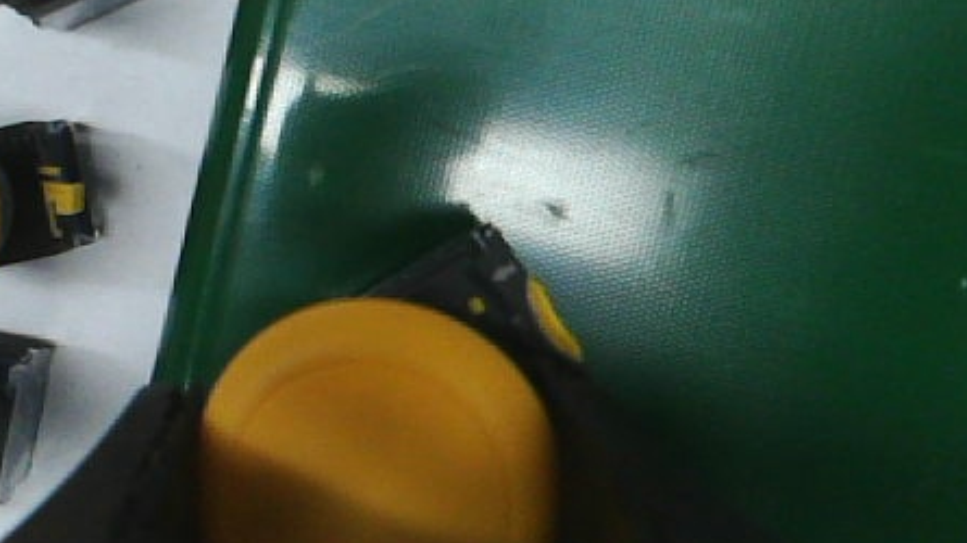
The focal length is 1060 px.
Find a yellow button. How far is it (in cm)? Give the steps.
Location: (377, 489)
Endpoints: (203, 490), (557, 490)
Apparent size = 557 - 203 = 354 px
Physical size: about 3.6 cm
Distance from the camera = focal length * physical size / apparent size = 1060 * 3.6 / 354 = 10.8 cm
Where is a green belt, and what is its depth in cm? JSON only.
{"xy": [755, 174], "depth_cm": 17.9}
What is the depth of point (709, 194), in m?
0.18
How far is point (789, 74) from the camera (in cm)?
17.8
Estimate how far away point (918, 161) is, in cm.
17.9
